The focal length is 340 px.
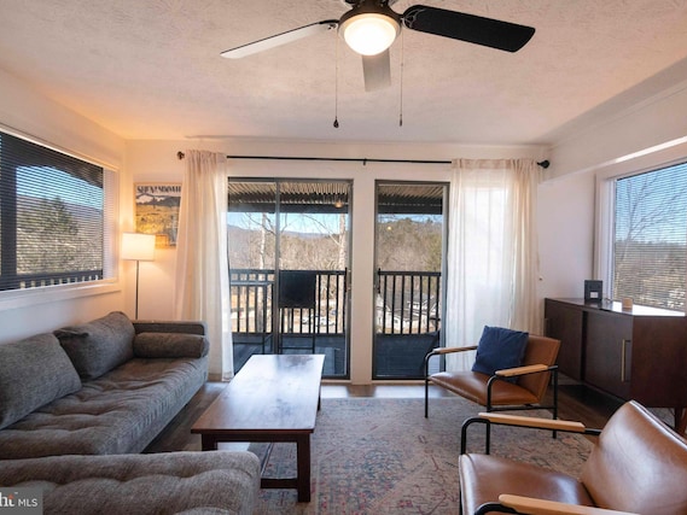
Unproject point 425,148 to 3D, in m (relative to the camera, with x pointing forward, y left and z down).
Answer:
(3.52, -0.86, -1.14)

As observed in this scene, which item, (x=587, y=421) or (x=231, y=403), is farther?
(x=587, y=421)

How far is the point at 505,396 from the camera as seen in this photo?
234 cm

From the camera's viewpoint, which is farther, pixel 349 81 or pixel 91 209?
pixel 91 209

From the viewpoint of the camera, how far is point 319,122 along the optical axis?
9.85ft

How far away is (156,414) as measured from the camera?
2069 millimetres

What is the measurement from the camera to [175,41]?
1874 mm

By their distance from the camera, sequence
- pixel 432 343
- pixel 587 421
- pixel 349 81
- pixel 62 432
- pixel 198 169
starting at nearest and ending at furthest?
pixel 62 432
pixel 349 81
pixel 587 421
pixel 198 169
pixel 432 343

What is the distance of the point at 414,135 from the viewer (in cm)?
329

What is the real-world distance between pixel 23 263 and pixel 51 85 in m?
1.29

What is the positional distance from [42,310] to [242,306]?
5.86 feet

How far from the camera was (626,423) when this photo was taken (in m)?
1.37

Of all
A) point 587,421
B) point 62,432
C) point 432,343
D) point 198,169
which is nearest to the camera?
point 62,432

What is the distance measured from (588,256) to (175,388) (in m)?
4.08

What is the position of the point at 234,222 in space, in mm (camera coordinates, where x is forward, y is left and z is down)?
(3630, 1169, -377)

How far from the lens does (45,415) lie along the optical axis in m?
1.87

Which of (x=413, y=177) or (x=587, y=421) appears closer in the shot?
(x=587, y=421)

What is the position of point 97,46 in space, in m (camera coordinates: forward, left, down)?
(1.93, 1.41, -1.21)

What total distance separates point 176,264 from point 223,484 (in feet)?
8.23

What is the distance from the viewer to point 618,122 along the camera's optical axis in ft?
8.87

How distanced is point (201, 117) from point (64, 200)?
1.31m

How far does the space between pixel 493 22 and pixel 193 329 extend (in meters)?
3.04

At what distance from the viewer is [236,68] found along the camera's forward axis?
2.14 metres
